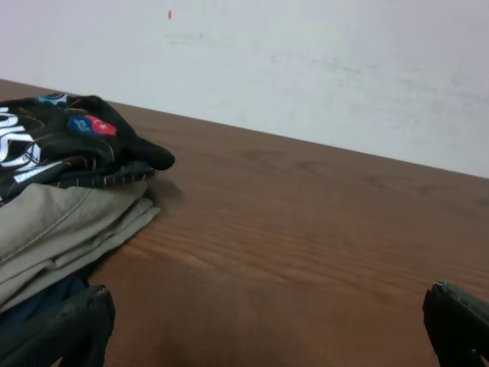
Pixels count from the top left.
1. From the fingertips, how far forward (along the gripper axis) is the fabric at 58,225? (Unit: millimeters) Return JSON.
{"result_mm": 131}
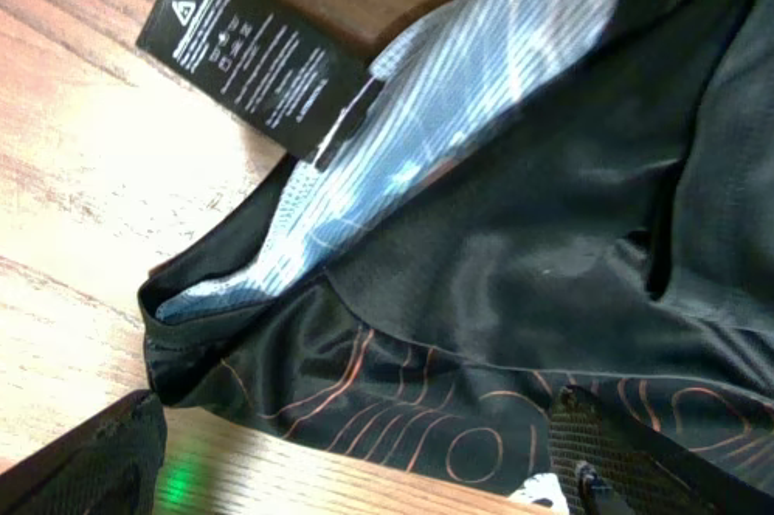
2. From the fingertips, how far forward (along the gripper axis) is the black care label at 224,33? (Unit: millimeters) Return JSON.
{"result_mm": 69}
